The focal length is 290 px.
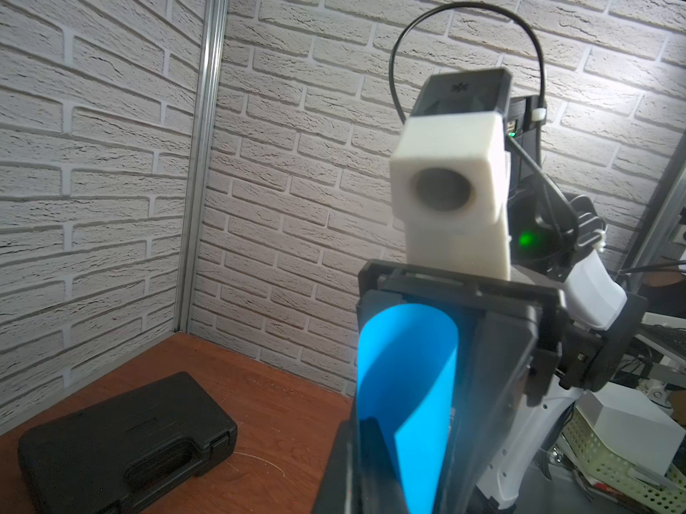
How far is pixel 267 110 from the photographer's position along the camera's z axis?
0.72 m

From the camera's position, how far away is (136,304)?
71.7 cm

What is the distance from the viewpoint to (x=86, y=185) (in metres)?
0.55

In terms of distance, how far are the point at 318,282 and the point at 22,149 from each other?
0.55 m

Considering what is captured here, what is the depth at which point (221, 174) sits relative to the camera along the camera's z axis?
77.7 centimetres

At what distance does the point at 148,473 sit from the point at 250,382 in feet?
0.94

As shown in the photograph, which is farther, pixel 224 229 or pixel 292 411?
pixel 224 229

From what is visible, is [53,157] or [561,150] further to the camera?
[561,150]

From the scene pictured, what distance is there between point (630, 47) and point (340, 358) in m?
0.87

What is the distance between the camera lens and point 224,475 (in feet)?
1.61

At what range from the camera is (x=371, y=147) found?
0.68m

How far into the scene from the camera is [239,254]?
0.80 metres

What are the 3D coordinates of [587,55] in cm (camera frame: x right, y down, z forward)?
(47.1, -36.4, 54.0)

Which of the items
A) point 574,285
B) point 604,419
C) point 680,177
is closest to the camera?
point 574,285

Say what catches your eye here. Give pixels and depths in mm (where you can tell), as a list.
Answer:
- black plastic case (129, 444): 442 mm
- paper (403, 356)

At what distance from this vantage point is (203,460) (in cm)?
47.3

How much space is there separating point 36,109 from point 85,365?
45.4cm

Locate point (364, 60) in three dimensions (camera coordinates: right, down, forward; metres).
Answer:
(0.048, -0.403, 0.643)
